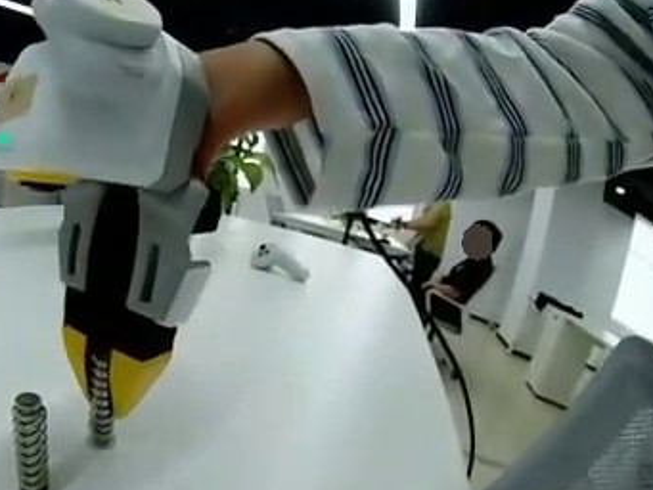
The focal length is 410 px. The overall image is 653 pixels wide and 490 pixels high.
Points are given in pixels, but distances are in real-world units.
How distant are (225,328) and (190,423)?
20.2 cm

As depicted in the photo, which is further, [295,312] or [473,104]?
[295,312]

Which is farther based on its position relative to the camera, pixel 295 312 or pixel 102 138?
pixel 295 312

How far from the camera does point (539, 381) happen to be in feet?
10.301

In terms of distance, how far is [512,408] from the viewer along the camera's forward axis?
2.695 meters

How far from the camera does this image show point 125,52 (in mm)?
113

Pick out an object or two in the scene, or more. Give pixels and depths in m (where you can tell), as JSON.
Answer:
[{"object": "sprung pins", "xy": [31, 445], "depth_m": 0.119}, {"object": "mesh chair", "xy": [642, 445]}]

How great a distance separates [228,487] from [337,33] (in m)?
0.251

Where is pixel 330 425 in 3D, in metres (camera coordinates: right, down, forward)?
(0.007, 0.136, 0.289)

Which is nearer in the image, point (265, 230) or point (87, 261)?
point (87, 261)

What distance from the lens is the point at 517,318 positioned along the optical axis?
4317 mm

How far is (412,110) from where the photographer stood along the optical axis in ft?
0.659

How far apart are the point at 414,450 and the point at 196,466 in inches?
6.93

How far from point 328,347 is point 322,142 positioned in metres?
0.313

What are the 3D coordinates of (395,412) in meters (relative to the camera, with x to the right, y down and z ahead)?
(0.069, 0.146, 0.344)

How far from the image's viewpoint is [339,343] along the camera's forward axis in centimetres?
49.2

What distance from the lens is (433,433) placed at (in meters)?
0.325

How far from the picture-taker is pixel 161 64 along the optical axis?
0.424 feet
